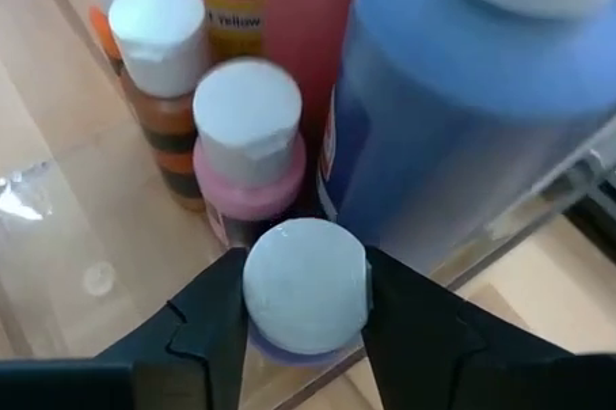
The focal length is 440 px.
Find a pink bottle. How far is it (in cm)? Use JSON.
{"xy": [248, 152], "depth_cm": 10.5}
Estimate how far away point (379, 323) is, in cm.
8.6
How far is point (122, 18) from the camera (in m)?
0.12
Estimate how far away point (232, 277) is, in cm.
8.6
